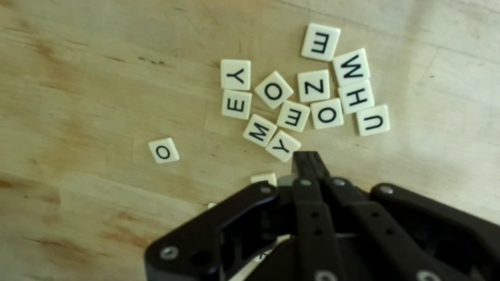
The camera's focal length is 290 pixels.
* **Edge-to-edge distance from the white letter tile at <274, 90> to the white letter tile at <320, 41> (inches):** 0.7
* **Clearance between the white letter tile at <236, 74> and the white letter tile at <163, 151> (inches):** 2.3
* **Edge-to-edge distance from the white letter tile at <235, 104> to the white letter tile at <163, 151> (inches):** 1.8
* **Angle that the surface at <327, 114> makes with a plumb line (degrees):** 89
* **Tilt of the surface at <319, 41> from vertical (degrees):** 87
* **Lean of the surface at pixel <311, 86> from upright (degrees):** 90
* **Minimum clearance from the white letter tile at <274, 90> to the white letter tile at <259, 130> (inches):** 0.4
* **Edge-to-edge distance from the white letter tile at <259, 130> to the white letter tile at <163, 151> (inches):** 2.1
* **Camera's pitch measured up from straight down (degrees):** 28
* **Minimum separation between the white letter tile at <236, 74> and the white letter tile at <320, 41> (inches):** 1.3
